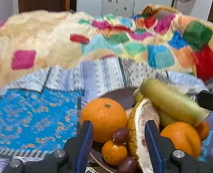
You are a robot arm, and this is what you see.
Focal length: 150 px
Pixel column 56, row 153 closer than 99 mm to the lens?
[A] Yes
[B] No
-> [A]
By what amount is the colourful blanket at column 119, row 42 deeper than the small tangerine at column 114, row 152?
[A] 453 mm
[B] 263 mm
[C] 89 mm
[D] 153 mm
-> [A]
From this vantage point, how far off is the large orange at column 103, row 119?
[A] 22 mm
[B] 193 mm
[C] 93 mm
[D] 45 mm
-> [B]
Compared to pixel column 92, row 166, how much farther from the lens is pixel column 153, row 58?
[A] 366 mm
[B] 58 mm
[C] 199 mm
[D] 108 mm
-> [A]
